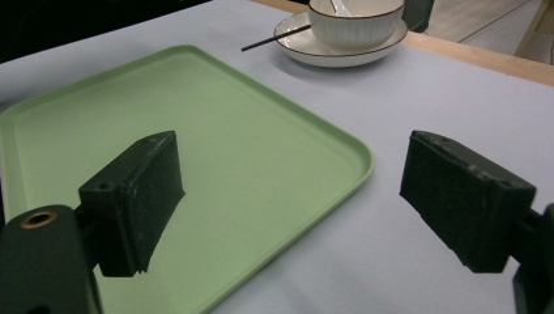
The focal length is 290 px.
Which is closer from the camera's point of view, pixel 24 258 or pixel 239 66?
pixel 24 258

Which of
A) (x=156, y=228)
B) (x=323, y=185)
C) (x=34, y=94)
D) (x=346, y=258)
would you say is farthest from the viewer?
(x=34, y=94)

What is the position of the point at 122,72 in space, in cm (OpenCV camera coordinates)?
(-22.6, -12.3, 41.3)

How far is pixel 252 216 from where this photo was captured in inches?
8.54

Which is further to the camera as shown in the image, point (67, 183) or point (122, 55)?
point (122, 55)

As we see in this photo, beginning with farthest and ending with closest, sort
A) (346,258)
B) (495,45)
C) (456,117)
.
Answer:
(495,45)
(456,117)
(346,258)

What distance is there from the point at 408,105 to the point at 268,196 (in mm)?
186

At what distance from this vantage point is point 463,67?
0.349 meters

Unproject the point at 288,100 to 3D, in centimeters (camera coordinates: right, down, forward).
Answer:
(1.3, -6.1, 30.8)

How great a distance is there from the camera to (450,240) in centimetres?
8.0

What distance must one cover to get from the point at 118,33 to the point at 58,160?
37.9cm

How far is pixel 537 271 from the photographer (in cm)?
6.0

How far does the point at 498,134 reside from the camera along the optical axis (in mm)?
257

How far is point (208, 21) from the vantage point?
563 millimetres

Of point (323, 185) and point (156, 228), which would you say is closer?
point (156, 228)

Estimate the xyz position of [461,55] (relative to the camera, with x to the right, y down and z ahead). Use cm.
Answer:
(25.1, -13.7, 38.2)

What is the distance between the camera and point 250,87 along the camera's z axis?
350 mm

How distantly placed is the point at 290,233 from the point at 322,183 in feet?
0.187

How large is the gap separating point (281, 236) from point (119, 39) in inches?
20.78

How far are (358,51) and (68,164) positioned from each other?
343mm

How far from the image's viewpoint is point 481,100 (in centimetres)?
29.8

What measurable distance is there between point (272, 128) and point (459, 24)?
233.7 cm

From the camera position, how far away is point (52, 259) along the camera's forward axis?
5.2 centimetres
